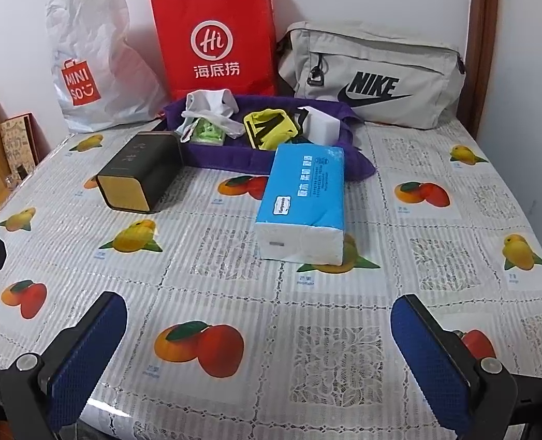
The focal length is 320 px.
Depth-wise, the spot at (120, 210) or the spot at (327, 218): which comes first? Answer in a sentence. Between the spot at (120, 210) and the spot at (327, 218), the lens is nearest to the spot at (327, 218).
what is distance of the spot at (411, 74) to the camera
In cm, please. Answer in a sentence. The depth of the spot at (411, 74) is 51.1 cm.
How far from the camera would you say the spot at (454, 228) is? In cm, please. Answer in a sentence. The picture puts the spot at (454, 228) at a depth of 36.4 cm.
